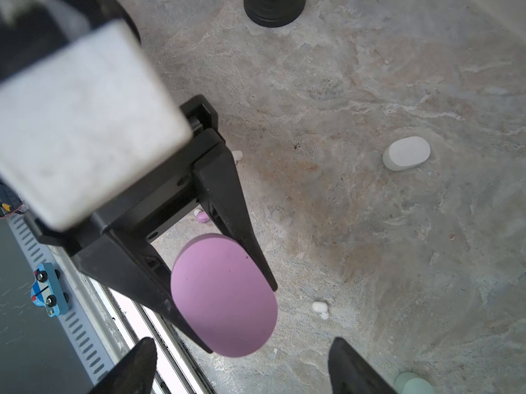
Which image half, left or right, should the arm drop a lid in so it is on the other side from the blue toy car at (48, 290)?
Right
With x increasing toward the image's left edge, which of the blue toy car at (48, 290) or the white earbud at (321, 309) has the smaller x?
The white earbud
